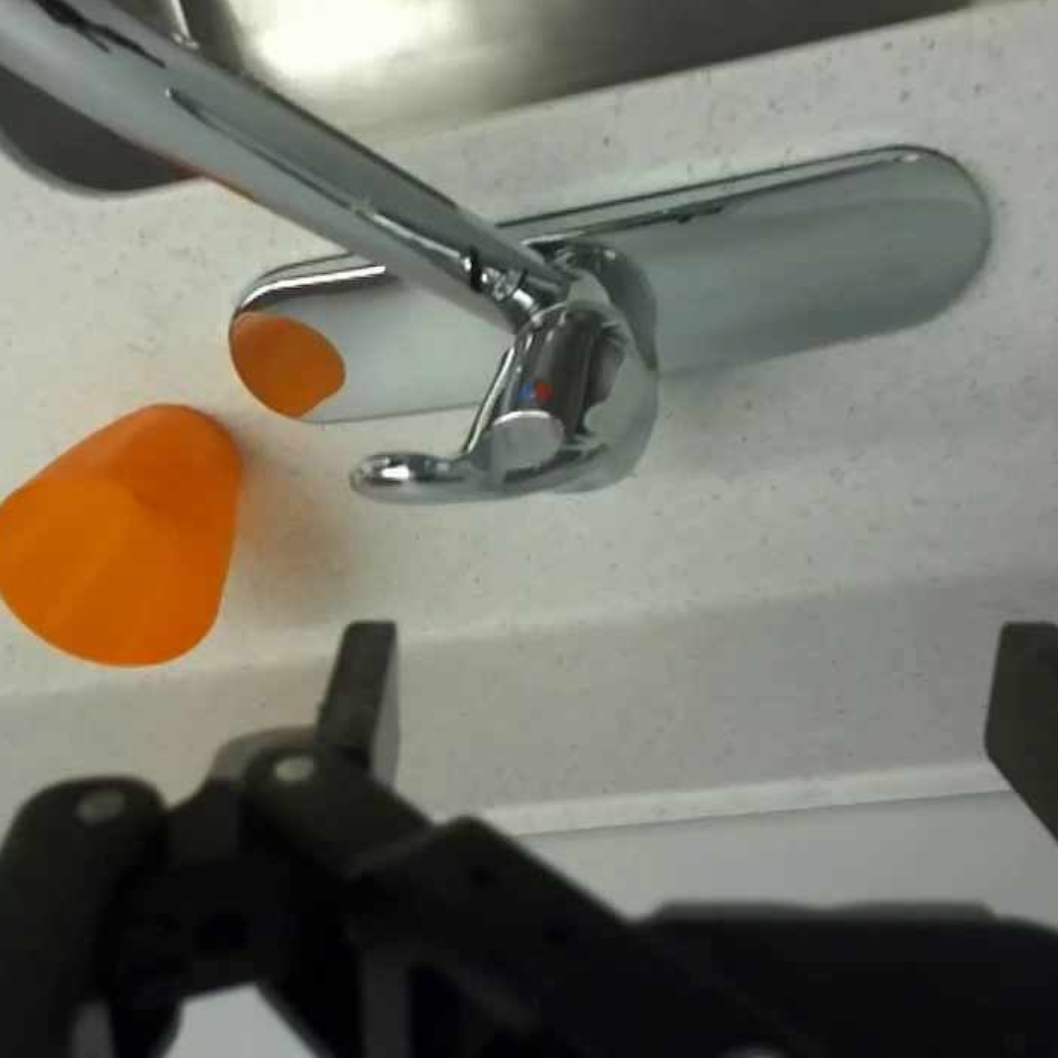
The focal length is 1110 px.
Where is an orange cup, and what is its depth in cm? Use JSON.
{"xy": [112, 535], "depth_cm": 41.3}
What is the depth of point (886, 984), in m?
0.09
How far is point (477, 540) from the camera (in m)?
0.43
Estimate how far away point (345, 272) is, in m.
0.37
